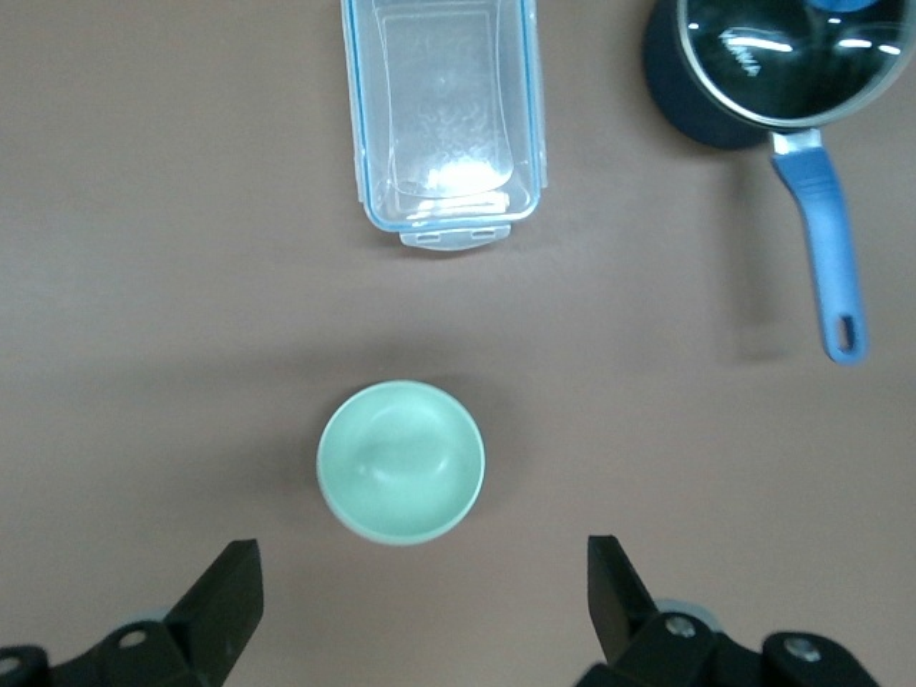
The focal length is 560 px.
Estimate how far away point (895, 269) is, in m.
0.48
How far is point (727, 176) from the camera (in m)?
0.47
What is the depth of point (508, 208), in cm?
40.6
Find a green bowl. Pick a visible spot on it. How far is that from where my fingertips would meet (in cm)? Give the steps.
Where the fingertips would meet: at (425, 547), depth ≈ 16.4 cm
Green bowl: at (402, 461), depth ≈ 47.9 cm
Forward = object depth - fingertip depth = 47.9 - 16.4 = 31.5 cm
Right of the fingertips ≈ -4.0 cm
Down from the fingertips ≈ 4.0 cm
Distance = √(forward² + right² + down²) = √(31.5² + (-4.0)² + 4.0²) = 32.0 cm
